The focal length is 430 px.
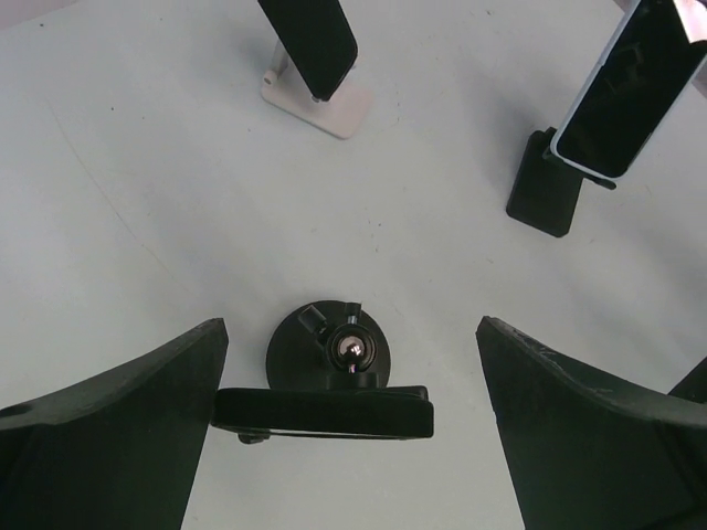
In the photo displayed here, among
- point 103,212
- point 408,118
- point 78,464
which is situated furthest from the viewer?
point 408,118

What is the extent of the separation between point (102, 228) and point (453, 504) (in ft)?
1.36

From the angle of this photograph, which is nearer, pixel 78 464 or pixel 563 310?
pixel 78 464

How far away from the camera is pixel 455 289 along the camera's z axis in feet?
1.43

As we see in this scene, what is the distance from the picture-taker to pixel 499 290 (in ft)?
1.45

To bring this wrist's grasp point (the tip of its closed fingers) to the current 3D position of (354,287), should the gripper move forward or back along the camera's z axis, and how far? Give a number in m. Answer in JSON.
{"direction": "forward", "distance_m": 0.275}

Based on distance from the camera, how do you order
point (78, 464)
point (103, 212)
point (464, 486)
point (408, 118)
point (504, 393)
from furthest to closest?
point (408, 118) > point (103, 212) > point (464, 486) > point (504, 393) > point (78, 464)

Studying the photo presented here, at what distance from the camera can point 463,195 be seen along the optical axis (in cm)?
46.5

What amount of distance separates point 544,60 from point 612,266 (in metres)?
0.27

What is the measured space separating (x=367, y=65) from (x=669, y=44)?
0.29m

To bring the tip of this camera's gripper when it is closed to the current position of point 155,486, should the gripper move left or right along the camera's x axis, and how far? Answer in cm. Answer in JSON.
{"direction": "left", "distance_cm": 4.4}

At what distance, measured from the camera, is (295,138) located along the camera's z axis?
460 millimetres

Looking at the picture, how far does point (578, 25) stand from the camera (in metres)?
0.55

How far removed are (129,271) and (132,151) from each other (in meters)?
0.13

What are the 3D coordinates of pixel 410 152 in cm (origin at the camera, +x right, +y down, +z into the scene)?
(5.8, -12.6, 47.1)

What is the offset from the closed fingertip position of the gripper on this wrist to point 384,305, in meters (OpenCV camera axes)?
(0.029, 0.018, 0.274)

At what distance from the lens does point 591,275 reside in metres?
0.46

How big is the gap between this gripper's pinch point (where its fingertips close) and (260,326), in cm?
27.3

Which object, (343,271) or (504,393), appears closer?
(504,393)

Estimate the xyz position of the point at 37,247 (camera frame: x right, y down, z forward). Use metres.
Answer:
(-0.300, -0.019, 0.400)

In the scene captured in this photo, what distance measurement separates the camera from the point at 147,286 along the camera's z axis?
402 mm

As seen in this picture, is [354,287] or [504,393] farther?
[354,287]

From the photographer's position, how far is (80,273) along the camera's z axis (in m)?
0.40

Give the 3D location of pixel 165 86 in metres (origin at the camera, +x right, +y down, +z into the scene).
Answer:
(-0.206, -0.195, 0.459)

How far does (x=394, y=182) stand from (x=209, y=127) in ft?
0.67

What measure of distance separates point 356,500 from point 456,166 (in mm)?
348

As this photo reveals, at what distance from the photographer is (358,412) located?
0.14m
